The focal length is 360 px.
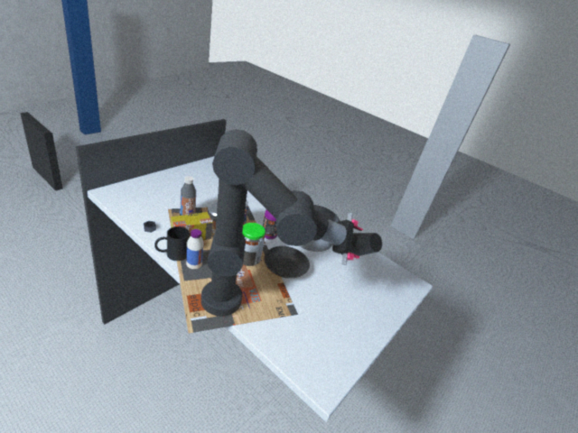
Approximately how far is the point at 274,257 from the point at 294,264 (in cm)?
7.5

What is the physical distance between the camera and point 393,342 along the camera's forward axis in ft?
6.67

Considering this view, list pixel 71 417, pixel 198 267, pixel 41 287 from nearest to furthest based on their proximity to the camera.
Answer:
pixel 198 267, pixel 71 417, pixel 41 287

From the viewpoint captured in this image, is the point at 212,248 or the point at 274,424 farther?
the point at 274,424

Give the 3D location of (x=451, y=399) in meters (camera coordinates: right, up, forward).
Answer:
(0.806, -0.909, 1.811)

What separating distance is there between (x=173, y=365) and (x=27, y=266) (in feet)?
3.38

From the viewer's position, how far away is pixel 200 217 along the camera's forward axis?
48.49 inches

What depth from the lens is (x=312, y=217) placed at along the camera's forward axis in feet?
2.55

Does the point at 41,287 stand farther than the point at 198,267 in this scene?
Yes

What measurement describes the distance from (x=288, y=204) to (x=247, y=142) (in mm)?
159

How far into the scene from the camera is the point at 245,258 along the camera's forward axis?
45.99 inches

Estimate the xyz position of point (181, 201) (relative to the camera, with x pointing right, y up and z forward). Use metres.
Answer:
(-0.378, 0.053, 1.287)

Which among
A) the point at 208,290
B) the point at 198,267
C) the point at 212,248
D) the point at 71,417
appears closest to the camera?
the point at 212,248

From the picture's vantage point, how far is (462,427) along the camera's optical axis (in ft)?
5.58

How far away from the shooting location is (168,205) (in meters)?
1.38

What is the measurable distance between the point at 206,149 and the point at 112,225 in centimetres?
53.4

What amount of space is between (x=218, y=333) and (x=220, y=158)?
1.35 meters

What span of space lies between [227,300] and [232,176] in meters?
0.41

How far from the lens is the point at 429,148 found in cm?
259.6

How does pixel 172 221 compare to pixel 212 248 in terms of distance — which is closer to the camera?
pixel 212 248

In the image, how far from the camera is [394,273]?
1.30 m

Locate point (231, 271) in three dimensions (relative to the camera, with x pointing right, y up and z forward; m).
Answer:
(-0.145, -0.141, 0.923)

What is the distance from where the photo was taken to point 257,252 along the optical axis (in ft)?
3.81
